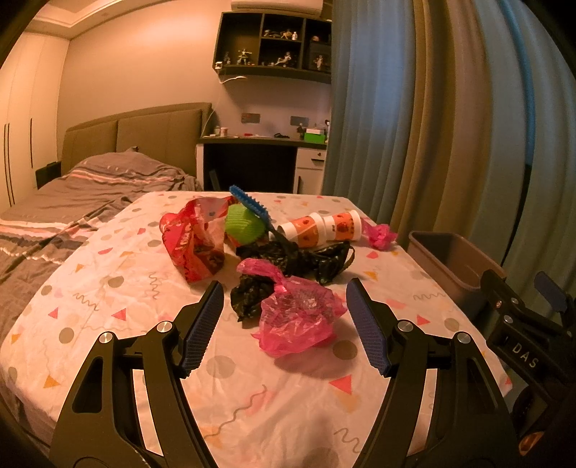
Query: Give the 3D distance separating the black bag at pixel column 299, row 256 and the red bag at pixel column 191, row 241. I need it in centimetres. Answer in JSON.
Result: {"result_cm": 16.6}
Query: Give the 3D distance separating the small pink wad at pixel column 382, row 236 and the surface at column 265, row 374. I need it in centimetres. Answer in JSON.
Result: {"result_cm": 37.4}
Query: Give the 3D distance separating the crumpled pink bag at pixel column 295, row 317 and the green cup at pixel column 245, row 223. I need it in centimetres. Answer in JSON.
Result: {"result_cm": 18.4}
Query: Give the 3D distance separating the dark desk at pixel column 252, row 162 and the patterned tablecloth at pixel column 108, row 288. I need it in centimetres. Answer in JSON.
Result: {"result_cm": 153.6}
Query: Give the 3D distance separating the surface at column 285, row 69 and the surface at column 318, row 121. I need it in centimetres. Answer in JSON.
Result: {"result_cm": 62.4}
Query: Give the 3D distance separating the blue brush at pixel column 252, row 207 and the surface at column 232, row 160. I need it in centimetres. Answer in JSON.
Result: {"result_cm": 150.3}
